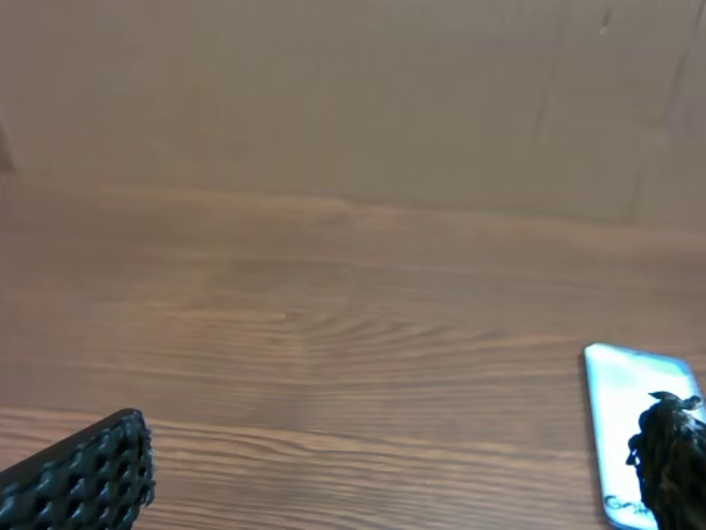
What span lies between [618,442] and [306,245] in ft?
1.119

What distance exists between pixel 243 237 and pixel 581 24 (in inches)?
17.19

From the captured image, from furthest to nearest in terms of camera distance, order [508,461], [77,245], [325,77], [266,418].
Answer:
[325,77] > [77,245] > [266,418] > [508,461]

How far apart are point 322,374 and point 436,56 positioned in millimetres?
385

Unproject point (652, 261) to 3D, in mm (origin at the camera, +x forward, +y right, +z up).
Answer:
(514, 336, 4)

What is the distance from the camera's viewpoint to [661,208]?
59.5 cm

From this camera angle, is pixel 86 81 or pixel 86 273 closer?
pixel 86 273

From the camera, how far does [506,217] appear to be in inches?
23.68

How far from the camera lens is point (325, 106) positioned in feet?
1.882

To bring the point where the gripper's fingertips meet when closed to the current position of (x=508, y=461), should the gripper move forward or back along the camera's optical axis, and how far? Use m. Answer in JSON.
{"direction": "forward", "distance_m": 0.191}

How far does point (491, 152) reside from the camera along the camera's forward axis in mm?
581

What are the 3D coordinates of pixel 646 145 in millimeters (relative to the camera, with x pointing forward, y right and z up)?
(559, 358, 146)

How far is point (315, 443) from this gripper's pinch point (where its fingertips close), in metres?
0.216

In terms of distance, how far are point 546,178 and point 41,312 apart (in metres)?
0.551

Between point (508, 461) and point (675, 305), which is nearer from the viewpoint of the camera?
point (508, 461)

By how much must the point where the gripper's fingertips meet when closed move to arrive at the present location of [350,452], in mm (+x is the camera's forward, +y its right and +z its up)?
(195, -6, -80)

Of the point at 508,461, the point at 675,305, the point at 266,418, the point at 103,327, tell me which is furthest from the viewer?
the point at 675,305

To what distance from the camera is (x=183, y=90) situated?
0.581 metres

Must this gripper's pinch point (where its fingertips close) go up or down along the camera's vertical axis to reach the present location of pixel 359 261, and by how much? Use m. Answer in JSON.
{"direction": "up", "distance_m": 0.038}

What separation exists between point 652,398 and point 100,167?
662mm

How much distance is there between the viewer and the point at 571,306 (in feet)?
1.417

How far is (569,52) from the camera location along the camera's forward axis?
0.520 meters

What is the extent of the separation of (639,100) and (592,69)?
70 mm

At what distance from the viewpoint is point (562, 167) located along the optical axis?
0.582 meters

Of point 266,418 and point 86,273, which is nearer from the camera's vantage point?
point 266,418

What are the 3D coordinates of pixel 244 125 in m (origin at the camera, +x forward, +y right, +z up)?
(0.594, -0.131, 0.170)

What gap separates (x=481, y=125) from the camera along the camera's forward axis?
1.859 ft
